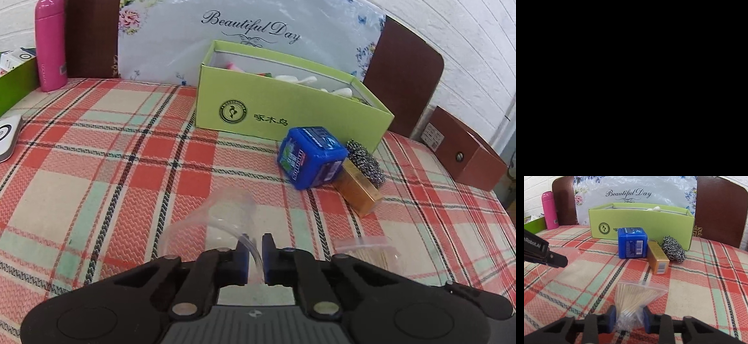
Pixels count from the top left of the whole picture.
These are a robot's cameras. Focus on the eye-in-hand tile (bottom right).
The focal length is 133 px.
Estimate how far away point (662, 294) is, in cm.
19.3
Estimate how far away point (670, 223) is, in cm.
28.2
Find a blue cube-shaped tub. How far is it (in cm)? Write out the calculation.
Location: (632, 242)
Edges: (618, 243), (647, 242)
Apparent size = √((647 - 618)² + (243 - 242)²) = 29 px
Actual size ≈ 5.9 cm
Distance from the camera = focal length · actual size / apparent size = 133 · 5.9 / 29 = 27.1 cm
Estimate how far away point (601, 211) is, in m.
0.320
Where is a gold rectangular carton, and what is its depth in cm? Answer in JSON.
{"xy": [659, 262], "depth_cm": 22.1}
